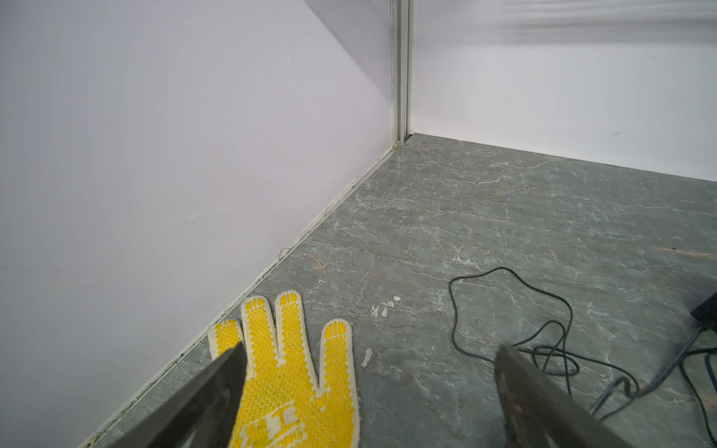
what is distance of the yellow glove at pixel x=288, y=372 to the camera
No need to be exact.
0.24 m

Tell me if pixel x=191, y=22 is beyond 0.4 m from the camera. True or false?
False

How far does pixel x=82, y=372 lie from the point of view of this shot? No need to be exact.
0.24 m

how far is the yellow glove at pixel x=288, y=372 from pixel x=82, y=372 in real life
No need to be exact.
0.19 m

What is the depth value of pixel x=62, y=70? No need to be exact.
0.18 m

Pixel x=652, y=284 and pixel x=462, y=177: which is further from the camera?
Pixel x=462, y=177

